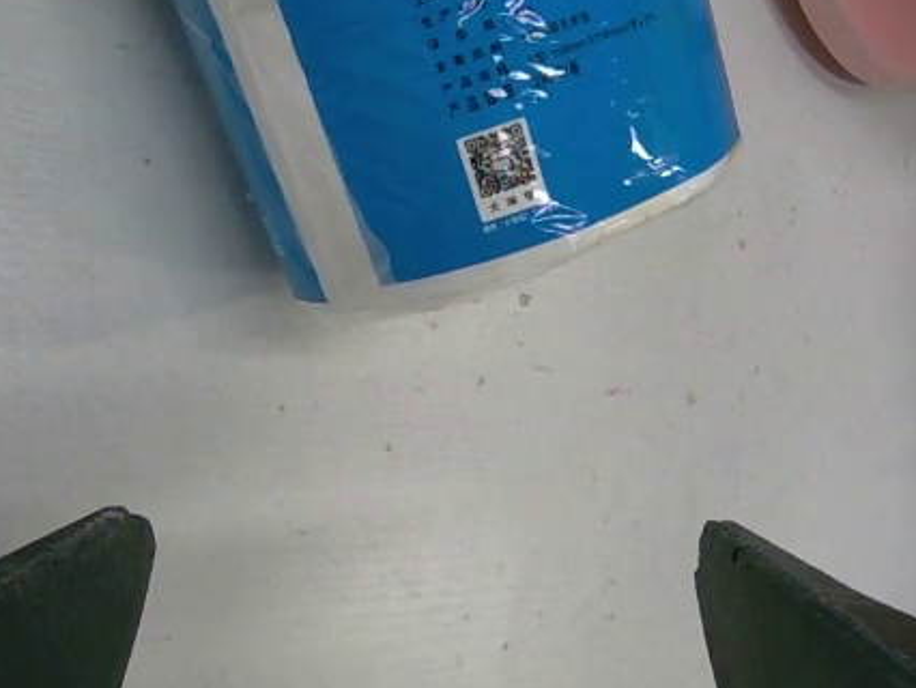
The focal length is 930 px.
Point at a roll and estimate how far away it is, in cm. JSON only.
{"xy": [459, 50], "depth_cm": 16.0}
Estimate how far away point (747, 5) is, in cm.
36.2
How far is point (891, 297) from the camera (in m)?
0.446
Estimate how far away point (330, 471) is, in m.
0.263
